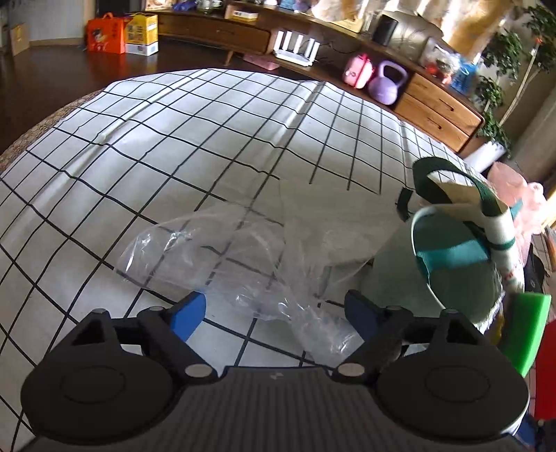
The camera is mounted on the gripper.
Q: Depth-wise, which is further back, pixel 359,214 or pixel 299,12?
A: pixel 299,12
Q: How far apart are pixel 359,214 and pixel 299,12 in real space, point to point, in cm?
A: 166.5
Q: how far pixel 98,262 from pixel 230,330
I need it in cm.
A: 10.4
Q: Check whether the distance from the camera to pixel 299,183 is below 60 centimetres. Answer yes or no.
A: Yes.
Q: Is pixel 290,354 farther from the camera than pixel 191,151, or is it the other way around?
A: pixel 191,151
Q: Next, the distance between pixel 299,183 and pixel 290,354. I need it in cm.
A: 15.2
